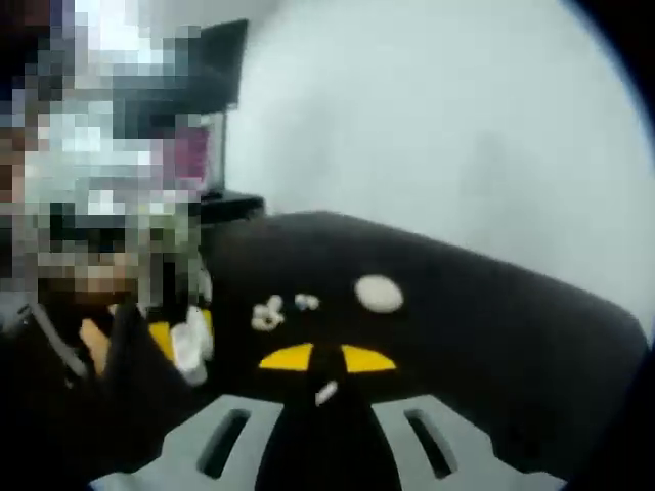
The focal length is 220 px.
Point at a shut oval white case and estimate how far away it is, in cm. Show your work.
Pixel: (379, 294)
Edges: (355, 294), (402, 294)
Size in pixels = 402 - 355 = 47 px
Actual size ≈ 5.6 cm
Depth = focal length × actual size / size in pixels = 220 × 5.6 / 47 = 26.2 cm
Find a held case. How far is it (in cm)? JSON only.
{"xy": [189, 345], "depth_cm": 13.5}
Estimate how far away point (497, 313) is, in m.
0.215
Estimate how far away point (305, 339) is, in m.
0.198
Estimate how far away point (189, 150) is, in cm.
59.5
